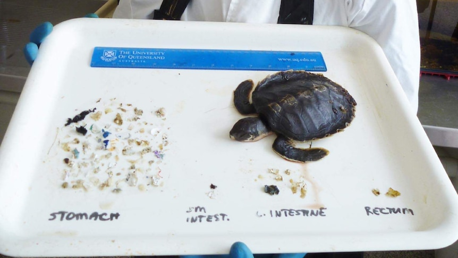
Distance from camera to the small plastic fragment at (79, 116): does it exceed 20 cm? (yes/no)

Yes

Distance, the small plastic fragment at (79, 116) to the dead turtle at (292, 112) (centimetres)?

Roughly 13.3 cm

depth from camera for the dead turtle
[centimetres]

Roughly 33.8 cm

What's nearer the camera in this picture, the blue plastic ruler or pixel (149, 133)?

Pixel (149, 133)

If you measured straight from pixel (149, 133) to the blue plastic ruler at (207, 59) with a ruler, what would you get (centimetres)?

Roughly 7.8 cm

